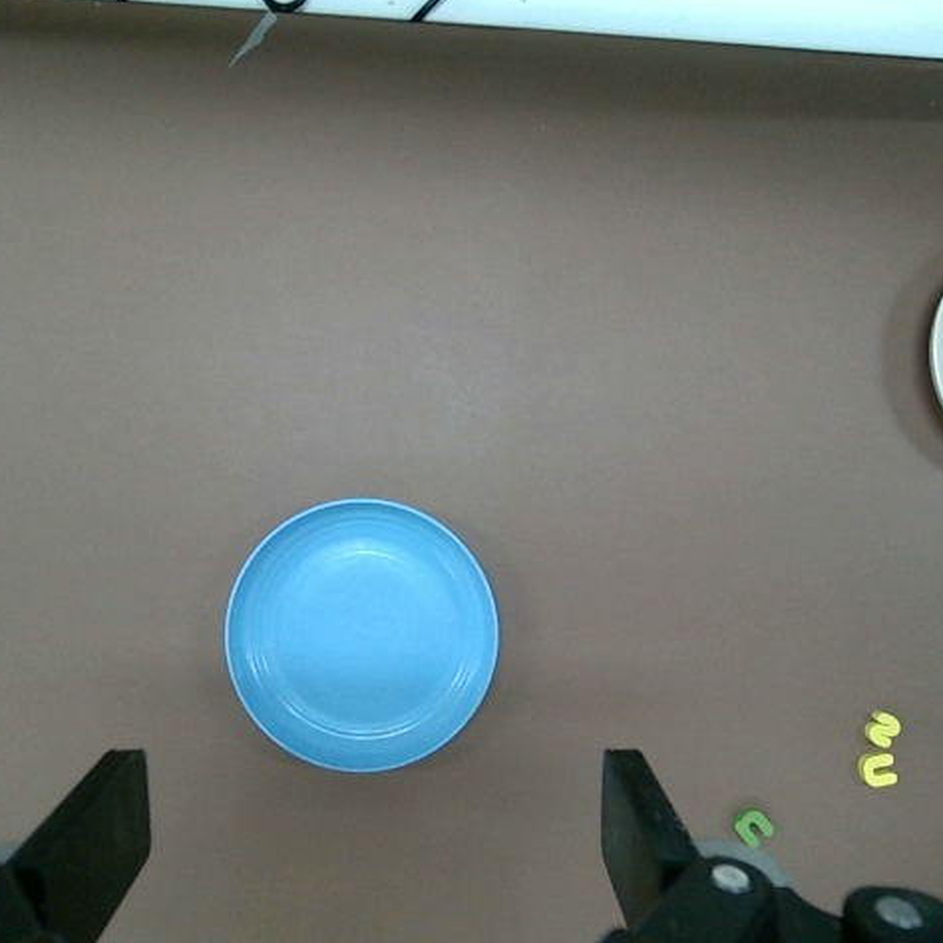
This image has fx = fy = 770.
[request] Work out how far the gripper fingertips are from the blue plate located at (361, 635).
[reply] About 41.6 centimeters from the blue plate located at (361, 635).
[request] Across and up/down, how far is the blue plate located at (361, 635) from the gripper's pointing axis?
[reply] The alignment correction needed for the blue plate located at (361, 635) in the gripper's own frame is 3.9 centimeters left and 9.4 centimeters down.
